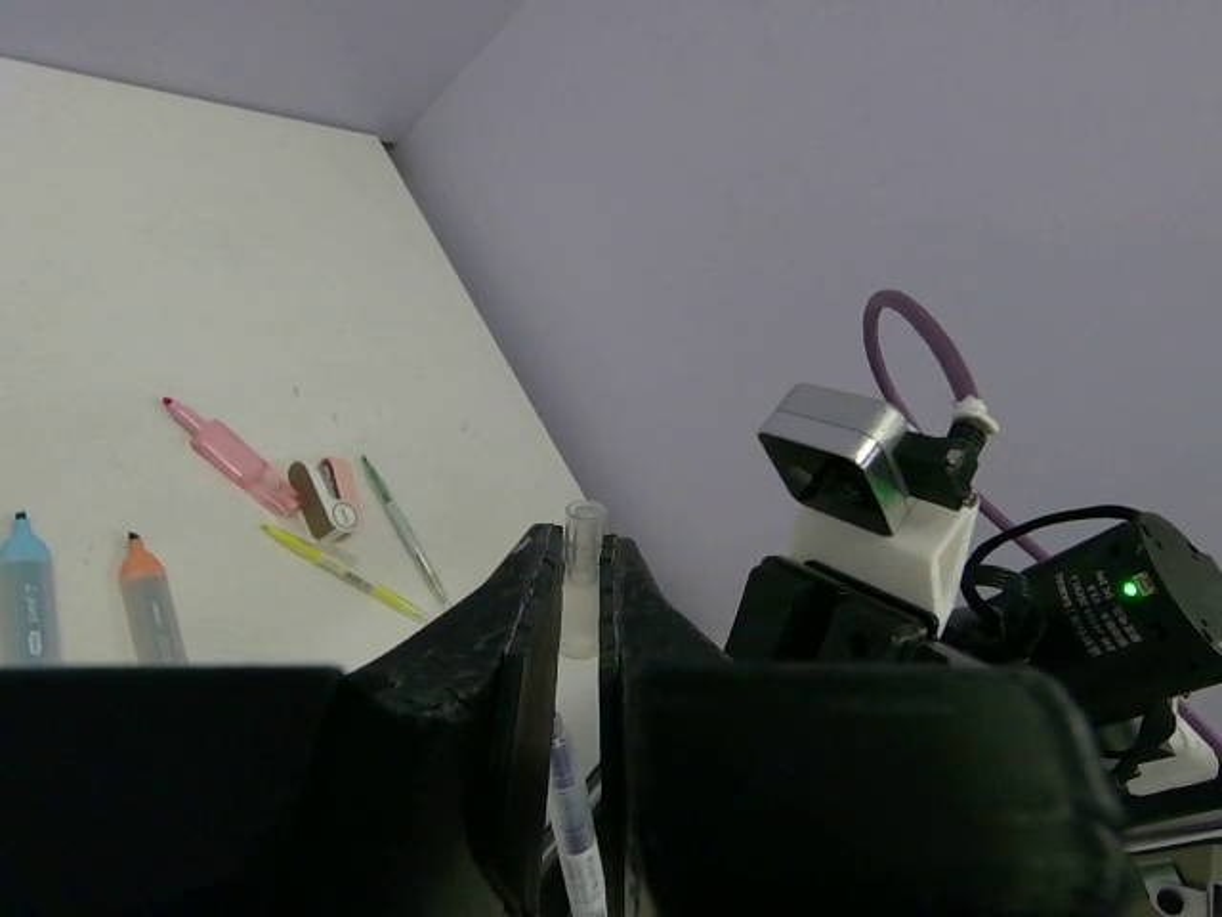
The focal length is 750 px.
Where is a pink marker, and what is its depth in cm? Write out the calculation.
Position in the image: (214, 440)
Opposite edges: (165, 398), (295, 511)
Apparent span = √((295 − 165)² + (511 − 398)²) = 172 px
Physical span ≈ 11.4 cm
Depth = focal length × physical span ÷ apparent span = 750 × 11.4 ÷ 172 = 49.7 cm
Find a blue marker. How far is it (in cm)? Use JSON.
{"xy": [27, 591], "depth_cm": 38.9}
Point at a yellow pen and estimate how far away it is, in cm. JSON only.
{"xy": [302, 549], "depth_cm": 53.3}
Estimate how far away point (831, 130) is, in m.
0.694
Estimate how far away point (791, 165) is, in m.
0.715
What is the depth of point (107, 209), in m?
0.543
